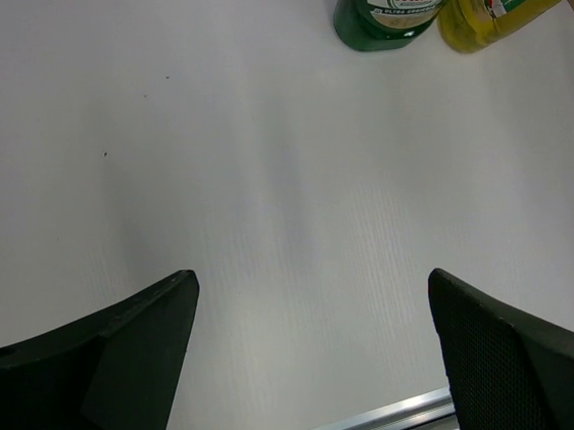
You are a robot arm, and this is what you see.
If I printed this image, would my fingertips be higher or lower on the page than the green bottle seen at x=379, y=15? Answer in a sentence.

In the image, the fingertips appear lower than the green bottle seen at x=379, y=15.

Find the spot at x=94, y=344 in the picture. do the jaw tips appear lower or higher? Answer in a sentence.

The jaw tips are higher in the picture.

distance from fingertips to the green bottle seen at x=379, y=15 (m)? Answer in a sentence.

The distance from the fingertips to the green bottle seen at x=379, y=15 is 0.243 meters.

